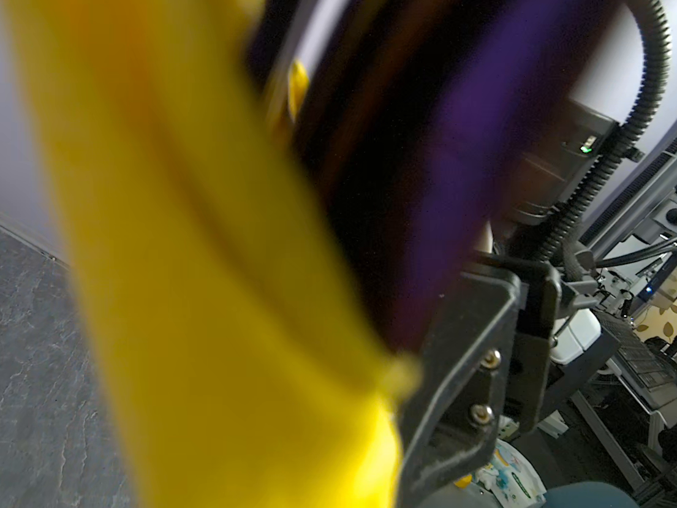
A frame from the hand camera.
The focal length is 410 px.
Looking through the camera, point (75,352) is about 54 centimeters away.
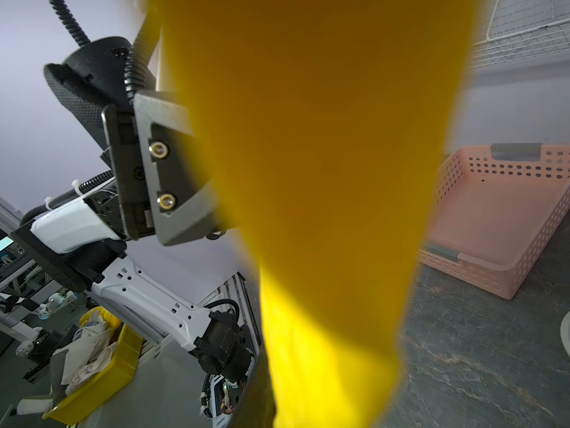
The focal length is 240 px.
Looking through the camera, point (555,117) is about 46 centimeters away.
